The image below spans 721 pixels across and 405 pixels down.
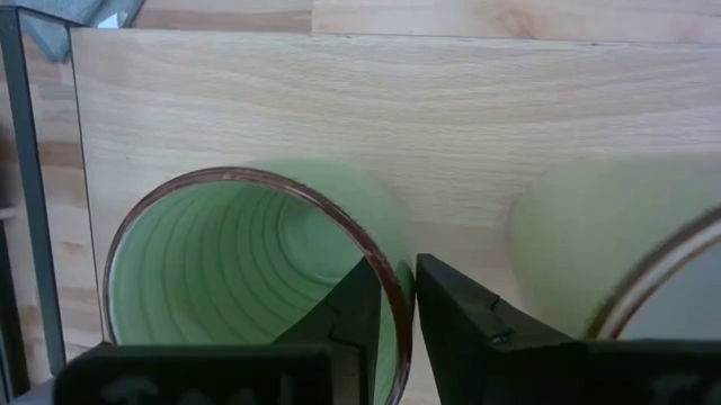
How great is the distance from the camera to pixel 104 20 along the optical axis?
1.129ft

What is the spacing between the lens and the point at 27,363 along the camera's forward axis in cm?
47.2

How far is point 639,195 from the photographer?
0.548ft

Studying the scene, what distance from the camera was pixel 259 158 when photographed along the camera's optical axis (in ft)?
0.646

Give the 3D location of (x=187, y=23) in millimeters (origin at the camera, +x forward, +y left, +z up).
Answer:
(340, 163, 171)

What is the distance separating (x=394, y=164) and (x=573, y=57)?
93mm

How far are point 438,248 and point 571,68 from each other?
4.07 inches

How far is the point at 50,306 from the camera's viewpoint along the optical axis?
20.4 centimetres

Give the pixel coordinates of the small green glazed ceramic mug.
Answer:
(242, 270)

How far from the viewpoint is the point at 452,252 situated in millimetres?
190

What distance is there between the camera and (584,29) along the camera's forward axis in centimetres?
28.3

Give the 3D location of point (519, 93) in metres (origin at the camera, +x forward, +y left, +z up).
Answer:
(0.167, -0.073, 0.051)

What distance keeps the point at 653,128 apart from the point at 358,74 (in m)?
0.136

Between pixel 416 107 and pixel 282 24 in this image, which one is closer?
pixel 416 107

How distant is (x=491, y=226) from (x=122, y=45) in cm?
22.0

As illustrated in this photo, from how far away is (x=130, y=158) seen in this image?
0.211 m

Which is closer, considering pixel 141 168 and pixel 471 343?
pixel 471 343

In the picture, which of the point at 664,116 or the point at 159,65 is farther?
the point at 159,65
